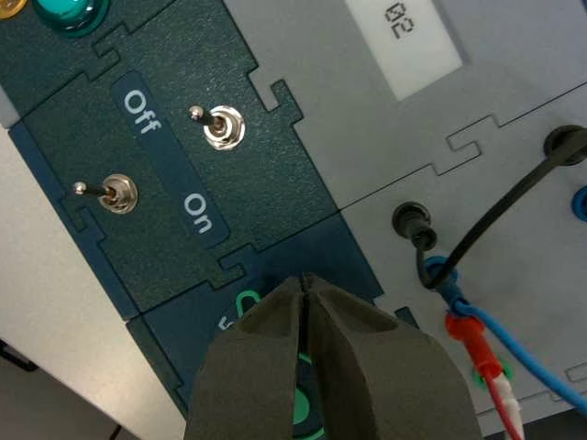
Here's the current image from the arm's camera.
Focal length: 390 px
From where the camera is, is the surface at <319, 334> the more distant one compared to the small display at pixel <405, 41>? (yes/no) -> no
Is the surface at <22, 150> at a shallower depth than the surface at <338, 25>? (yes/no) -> no
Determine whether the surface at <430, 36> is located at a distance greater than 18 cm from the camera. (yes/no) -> no
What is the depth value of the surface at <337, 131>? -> 14.7 cm
